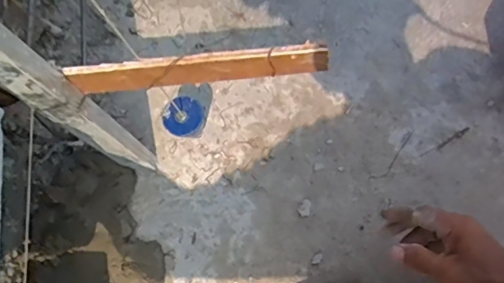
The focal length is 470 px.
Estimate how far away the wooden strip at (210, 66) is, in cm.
39.4
